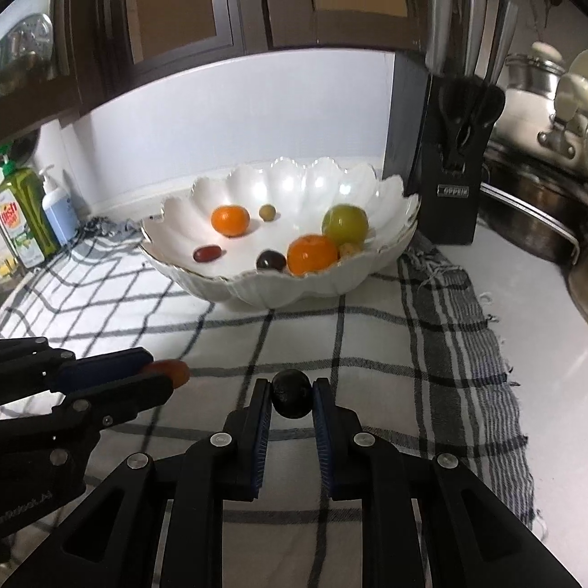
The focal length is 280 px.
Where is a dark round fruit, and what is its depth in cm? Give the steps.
Position in the image: (291, 392)
Endpoints: (291, 368), (291, 419)
Apparent size = 419 - 368 = 51 px
Real size: about 2.3 cm
Distance = focal length * real size / apparent size = 280 * 2.3 / 51 = 12.6 cm
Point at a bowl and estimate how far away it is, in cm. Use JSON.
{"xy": [287, 186], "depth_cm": 36.5}
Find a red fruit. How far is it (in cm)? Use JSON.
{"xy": [172, 370], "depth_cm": 12.9}
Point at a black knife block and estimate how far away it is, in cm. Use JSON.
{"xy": [452, 181], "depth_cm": 24.5}
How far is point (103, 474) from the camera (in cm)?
13.8
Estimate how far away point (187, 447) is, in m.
0.16
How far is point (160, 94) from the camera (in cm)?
30.9
